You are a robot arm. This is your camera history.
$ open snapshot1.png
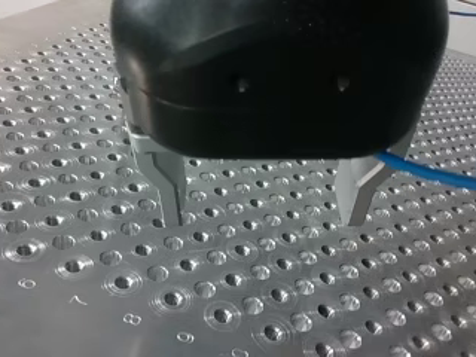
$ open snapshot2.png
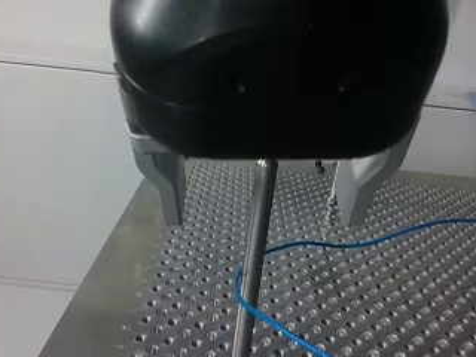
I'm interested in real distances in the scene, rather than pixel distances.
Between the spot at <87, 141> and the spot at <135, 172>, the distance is 15.3 cm.
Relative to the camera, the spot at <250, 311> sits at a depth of 26.6 cm.
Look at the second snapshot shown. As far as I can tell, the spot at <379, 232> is 52.1 cm from the camera.
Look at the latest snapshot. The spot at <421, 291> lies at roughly 42.2 cm from the camera.
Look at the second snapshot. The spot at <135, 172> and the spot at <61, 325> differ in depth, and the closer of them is the spot at <61, 325>.
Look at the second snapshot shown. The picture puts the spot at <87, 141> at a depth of 122.7 cm.
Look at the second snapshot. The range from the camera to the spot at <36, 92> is 117.4 cm.
